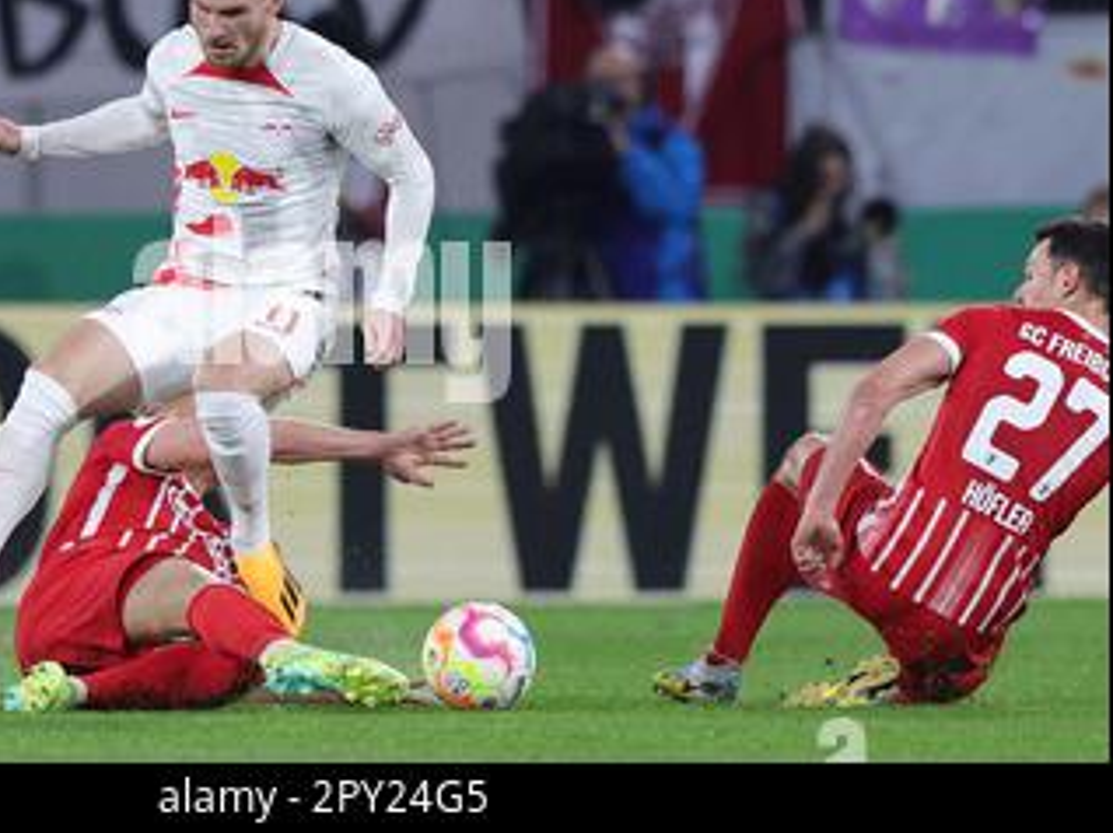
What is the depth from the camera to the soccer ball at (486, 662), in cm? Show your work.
Edges: (420, 655), (537, 655)
True size parallel to the image plane ~ 28.0 cm
Apparent size = 537 - 420 = 117 px
Focal length ~ 4280 px
Distance from the camera = focal length * true size / apparent size = 4280 * 28.0 / 117 = 1024.3 cm
